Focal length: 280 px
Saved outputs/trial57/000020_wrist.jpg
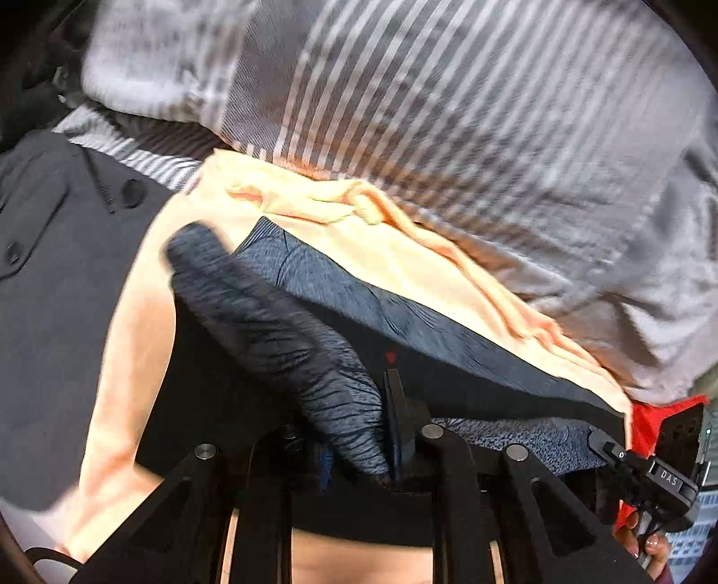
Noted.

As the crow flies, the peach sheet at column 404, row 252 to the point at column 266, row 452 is 19 cm.
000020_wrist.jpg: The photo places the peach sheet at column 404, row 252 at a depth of 22 cm.
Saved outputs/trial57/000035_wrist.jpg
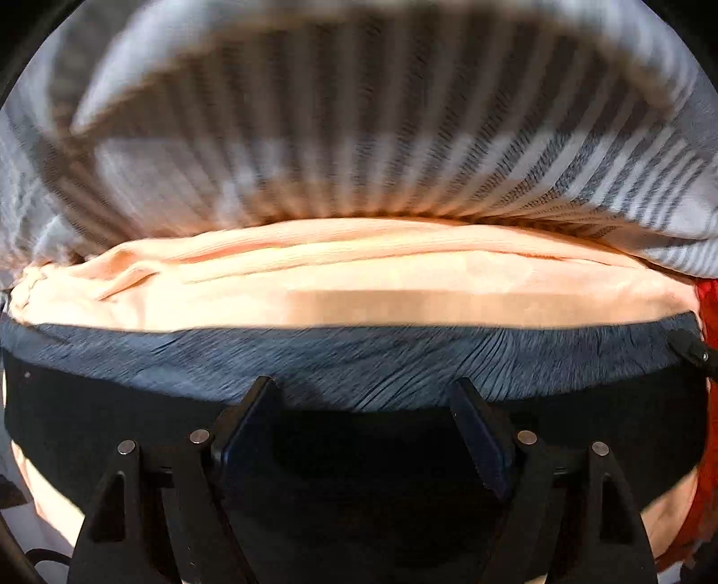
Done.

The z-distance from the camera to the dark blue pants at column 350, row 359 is 13 cm.
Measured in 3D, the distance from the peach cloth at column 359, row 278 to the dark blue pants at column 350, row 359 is 4 cm.
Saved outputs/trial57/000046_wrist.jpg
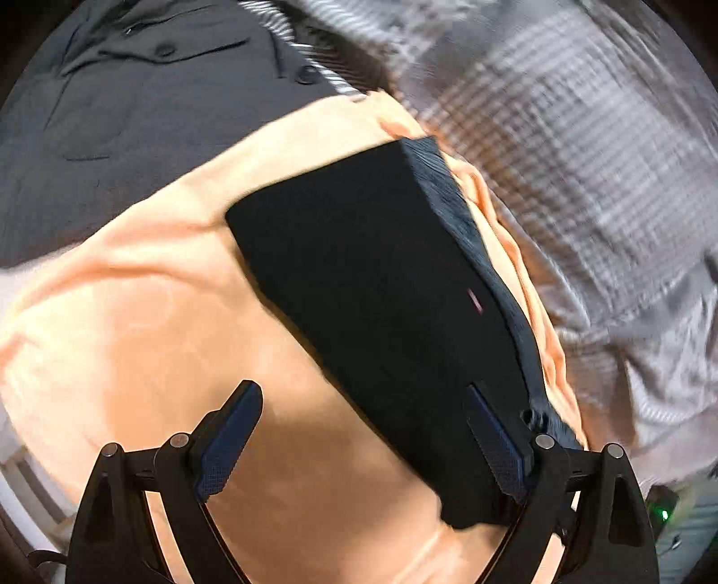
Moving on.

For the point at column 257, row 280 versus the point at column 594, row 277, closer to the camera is the point at column 257, row 280.
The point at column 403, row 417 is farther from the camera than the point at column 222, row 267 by 4 cm.
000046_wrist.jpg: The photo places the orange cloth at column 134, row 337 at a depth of 11 cm.
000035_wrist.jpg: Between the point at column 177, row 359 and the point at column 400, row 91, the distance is 17 cm.
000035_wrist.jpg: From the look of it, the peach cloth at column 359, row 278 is 13 cm from the camera.
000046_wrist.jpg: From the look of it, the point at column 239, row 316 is 15 cm from the camera.
